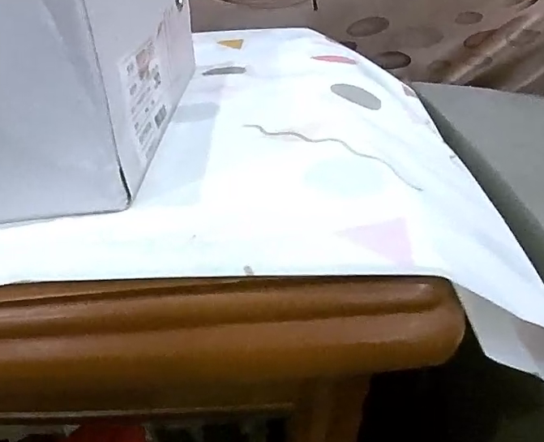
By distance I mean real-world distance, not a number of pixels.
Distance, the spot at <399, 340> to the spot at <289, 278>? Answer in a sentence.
The distance is about 0.036 meters.
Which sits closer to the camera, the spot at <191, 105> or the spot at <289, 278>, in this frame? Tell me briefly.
The spot at <289, 278>, by the look of it.
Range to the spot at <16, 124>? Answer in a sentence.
I'd say 0.152 meters.
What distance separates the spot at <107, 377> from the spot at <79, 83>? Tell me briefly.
roughly 0.093 meters
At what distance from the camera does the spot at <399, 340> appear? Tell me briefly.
Close to 0.137 meters.
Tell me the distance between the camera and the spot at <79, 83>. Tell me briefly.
0.148 meters or so.
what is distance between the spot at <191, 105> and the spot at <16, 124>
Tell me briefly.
0.136 meters or so.
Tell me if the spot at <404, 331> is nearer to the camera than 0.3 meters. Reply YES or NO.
YES.
